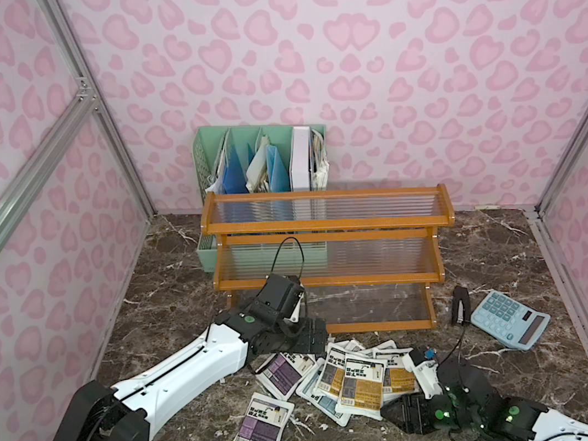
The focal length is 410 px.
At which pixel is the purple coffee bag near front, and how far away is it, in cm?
(260, 432), 82.8 cm
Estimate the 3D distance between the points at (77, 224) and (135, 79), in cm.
36.3
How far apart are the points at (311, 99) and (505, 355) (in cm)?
75.8
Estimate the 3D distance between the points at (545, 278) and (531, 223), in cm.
21.3
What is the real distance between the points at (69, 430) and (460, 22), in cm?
98.2
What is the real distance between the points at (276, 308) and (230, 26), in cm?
62.4
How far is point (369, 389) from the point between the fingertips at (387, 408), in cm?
5.2
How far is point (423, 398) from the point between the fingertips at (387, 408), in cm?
10.6
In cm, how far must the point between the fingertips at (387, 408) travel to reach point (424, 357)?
13.5
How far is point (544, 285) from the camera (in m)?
1.07
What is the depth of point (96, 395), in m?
0.45
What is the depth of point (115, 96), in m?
0.99
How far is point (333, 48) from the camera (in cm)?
92.6
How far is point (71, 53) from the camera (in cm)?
88.0
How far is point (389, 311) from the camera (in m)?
1.01
